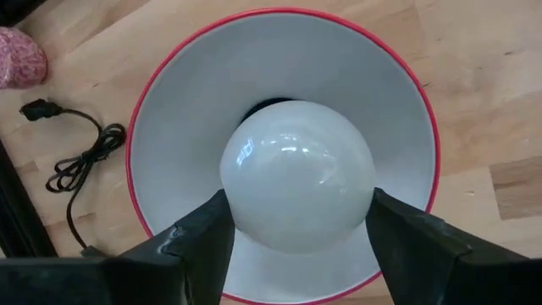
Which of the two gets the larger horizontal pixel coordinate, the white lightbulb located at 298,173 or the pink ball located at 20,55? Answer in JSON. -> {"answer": "the white lightbulb"}
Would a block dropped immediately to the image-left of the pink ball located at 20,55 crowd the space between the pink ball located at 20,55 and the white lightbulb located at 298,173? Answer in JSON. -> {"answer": "no"}
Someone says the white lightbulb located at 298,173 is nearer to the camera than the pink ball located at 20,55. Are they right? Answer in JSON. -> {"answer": "yes"}
